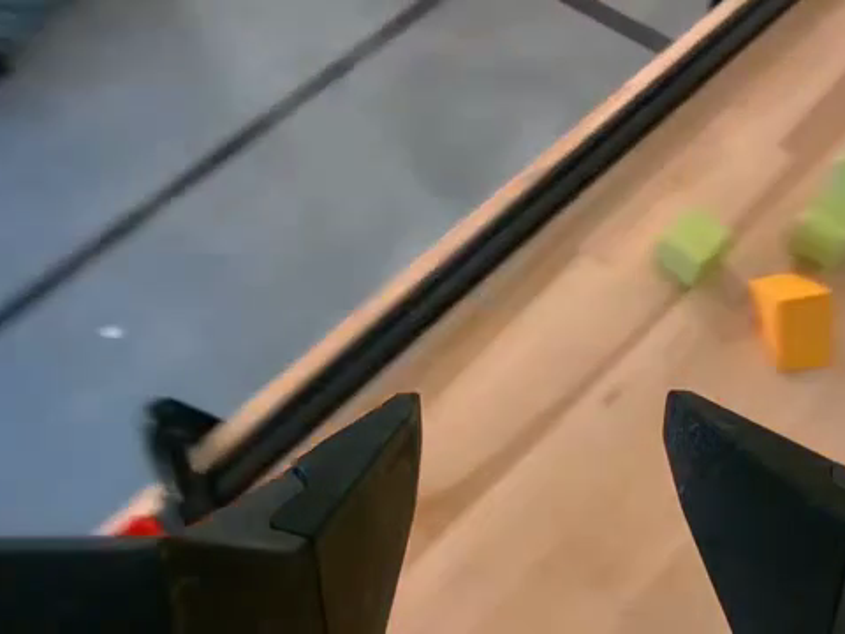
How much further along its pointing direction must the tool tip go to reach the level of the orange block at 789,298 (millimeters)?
186 mm

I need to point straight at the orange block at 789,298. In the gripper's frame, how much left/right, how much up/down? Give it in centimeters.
right: 14.1 cm / down: 3.4 cm

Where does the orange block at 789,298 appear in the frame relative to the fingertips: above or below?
above

